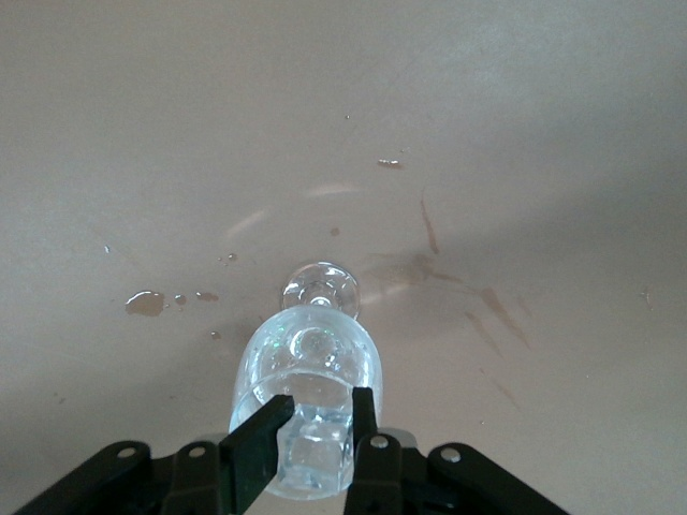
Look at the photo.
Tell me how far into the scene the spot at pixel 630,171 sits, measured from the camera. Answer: 13.7 inches
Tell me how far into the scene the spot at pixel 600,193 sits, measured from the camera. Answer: 13.9 inches
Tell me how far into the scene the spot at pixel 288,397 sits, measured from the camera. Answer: 5.9 inches
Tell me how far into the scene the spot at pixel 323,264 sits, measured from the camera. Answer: 14.2 inches
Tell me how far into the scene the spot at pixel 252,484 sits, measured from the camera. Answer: 3.7 inches
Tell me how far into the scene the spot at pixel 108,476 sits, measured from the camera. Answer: 3.9 inches
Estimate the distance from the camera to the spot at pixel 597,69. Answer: 13.1 inches
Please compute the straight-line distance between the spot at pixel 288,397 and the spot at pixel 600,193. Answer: 13.0 inches
